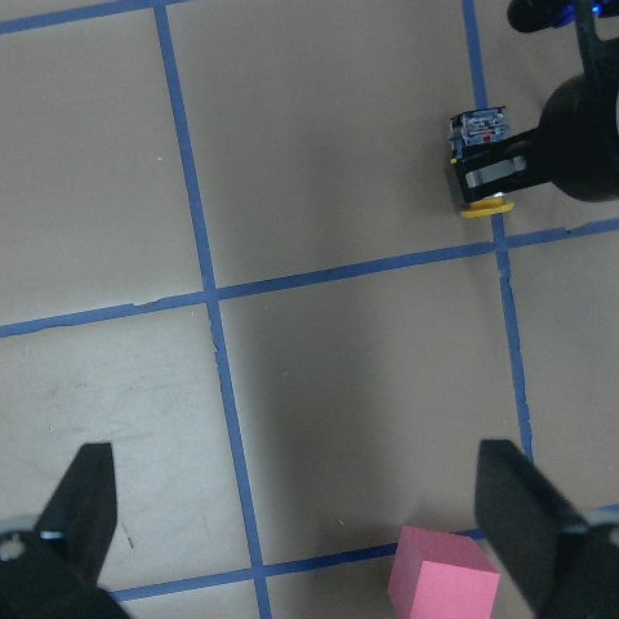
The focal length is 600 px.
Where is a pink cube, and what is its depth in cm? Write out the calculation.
Pixel: (442, 579)
Edge pixels: (392, 569), (496, 589)
Apparent size = sqrt((496 - 392)^2 + (589 - 569)^2) = 106 px
Physical size: about 8.1 cm
Depth = focal length * physical size / apparent size = 600 * 8.1 / 106 = 45.8 cm
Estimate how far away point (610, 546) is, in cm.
9.7
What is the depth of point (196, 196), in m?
0.485
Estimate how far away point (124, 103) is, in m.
0.479
